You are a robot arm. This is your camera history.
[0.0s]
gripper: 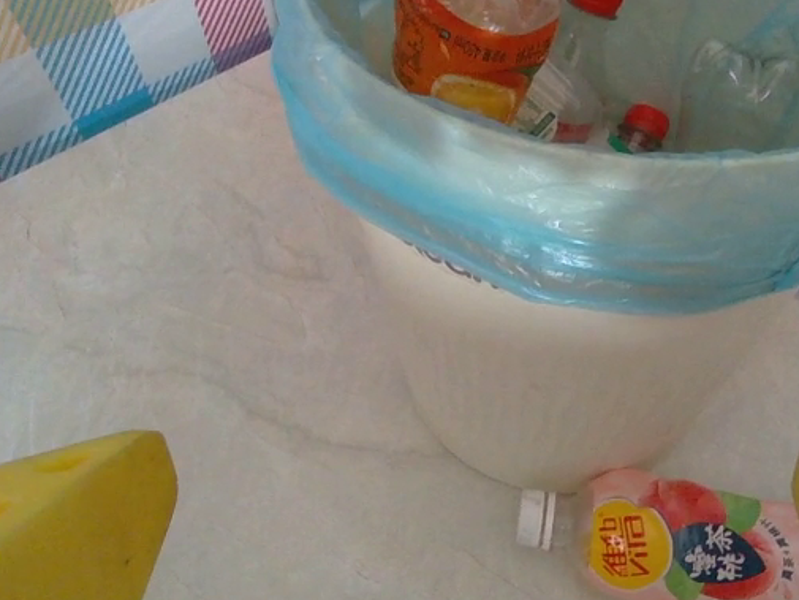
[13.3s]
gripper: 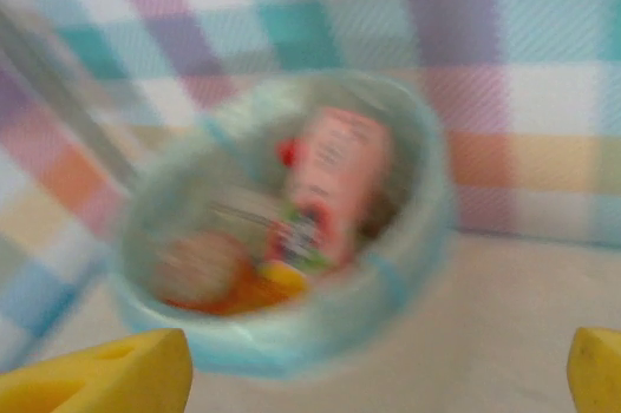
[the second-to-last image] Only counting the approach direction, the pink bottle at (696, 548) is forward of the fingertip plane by 5.7 in.
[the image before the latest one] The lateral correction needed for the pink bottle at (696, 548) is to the right.
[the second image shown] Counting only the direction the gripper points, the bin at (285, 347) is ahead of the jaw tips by 5.2 in.
